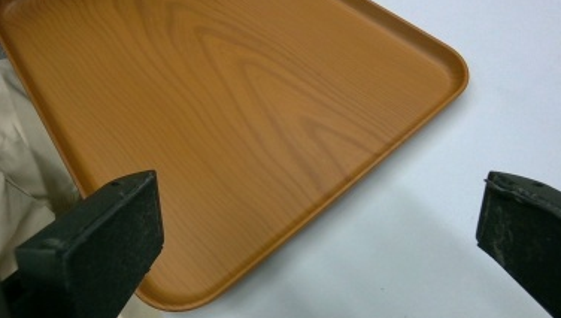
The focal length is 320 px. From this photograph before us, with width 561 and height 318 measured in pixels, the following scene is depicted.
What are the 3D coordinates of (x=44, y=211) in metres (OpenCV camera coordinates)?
(-0.220, 0.049, 0.305)

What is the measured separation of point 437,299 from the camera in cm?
16.4

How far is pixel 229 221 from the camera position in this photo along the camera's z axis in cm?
19.4

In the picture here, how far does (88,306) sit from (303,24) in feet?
0.89

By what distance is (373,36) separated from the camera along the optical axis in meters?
0.27

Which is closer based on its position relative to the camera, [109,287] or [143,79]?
[109,287]

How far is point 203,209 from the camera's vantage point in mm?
200

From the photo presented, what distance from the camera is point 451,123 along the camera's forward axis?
22.0 cm

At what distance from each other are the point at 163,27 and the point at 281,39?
0.363 ft

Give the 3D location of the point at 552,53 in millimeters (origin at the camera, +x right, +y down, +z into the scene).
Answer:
(213, -83, 246)

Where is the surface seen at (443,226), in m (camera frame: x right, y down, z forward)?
(0.094, 0.039, 0.183)

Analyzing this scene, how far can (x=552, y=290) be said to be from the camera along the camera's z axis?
0.226 ft

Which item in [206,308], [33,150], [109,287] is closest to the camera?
[109,287]

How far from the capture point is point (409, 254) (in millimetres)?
177

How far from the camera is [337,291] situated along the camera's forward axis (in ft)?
0.56

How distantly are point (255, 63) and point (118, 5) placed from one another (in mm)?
169

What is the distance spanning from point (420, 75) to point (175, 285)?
0.722 feet

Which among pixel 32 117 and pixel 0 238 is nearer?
pixel 0 238

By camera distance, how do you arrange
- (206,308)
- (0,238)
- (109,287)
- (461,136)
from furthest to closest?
(0,238)
(461,136)
(206,308)
(109,287)

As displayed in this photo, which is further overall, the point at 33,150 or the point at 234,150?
the point at 33,150

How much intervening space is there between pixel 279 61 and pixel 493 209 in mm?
207

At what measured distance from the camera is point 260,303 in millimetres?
171

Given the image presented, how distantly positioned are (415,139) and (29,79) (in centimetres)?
31.2
